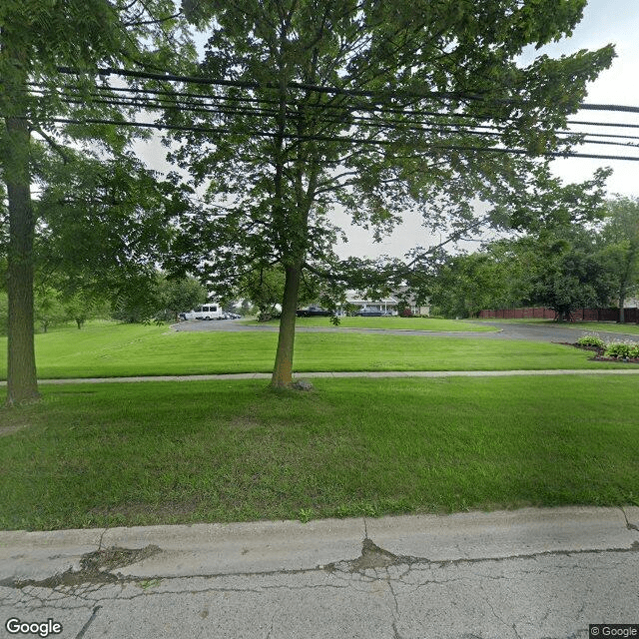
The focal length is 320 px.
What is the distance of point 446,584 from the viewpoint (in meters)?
2.28

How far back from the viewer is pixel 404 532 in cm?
279

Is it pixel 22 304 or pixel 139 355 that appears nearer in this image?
pixel 22 304

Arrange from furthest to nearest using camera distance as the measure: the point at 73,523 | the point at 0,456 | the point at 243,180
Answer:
the point at 243,180
the point at 0,456
the point at 73,523

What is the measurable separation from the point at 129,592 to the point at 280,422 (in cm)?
289

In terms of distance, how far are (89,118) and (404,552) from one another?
24.1ft

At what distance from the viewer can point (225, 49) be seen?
4.70 metres

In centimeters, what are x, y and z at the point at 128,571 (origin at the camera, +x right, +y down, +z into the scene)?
(-143, 188, 238)

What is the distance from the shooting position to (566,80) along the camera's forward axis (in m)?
3.96

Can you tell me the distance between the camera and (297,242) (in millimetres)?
4664

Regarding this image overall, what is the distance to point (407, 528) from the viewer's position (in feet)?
9.26

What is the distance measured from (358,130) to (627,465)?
6508 millimetres

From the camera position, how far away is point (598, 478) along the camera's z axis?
3490mm

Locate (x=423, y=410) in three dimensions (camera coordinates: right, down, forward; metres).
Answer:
(1.83, 1.60, 5.59)

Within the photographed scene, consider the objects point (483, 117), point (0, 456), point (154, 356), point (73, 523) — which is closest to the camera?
point (73, 523)

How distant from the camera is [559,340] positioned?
1811cm

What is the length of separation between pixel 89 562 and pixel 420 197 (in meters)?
6.60

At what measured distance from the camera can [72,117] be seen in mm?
5027

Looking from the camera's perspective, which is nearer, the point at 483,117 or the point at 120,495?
the point at 120,495

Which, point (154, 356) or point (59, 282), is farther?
point (154, 356)

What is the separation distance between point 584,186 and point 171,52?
23.8 feet

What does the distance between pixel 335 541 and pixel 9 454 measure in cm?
415

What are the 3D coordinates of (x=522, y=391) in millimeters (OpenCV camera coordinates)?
(4453, 1587, 6992)
